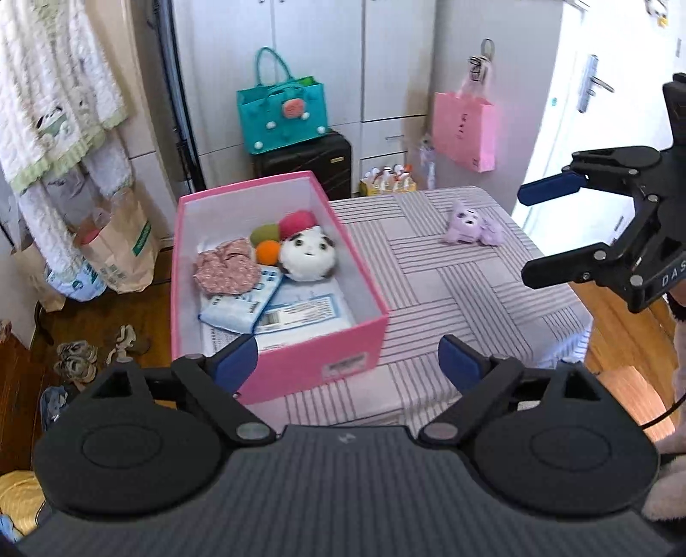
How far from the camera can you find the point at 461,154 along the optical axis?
1.115m

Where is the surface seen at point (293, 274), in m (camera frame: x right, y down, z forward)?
(-0.067, 0.012, 0.412)

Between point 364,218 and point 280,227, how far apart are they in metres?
0.153

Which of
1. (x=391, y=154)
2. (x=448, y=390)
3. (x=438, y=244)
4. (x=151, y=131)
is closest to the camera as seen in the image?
(x=448, y=390)

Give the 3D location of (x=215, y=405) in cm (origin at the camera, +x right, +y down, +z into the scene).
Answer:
(-3.2, 3.5, 6.8)

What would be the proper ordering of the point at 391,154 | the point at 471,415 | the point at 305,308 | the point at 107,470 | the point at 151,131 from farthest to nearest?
the point at 391,154 → the point at 151,131 → the point at 305,308 → the point at 471,415 → the point at 107,470

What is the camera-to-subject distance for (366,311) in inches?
13.71

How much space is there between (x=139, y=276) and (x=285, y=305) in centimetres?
94.1

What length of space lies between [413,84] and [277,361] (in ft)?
4.425

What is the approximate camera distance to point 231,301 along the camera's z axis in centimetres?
39.0

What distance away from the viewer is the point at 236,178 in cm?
121.9

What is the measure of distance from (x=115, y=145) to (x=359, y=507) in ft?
4.416

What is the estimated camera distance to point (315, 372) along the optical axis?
1.021 feet

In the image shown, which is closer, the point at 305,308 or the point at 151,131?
the point at 305,308

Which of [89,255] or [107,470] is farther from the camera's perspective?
[89,255]

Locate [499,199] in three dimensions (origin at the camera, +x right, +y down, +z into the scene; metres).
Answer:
(0.578, -0.246, 1.090)

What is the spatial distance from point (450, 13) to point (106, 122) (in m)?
1.373

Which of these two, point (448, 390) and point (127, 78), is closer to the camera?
point (448, 390)

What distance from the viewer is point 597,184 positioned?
174 mm

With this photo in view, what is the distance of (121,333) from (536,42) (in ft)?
5.885

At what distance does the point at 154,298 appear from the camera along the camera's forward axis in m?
1.229

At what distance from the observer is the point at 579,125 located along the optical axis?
0.804 metres

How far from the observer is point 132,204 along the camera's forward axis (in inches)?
40.07
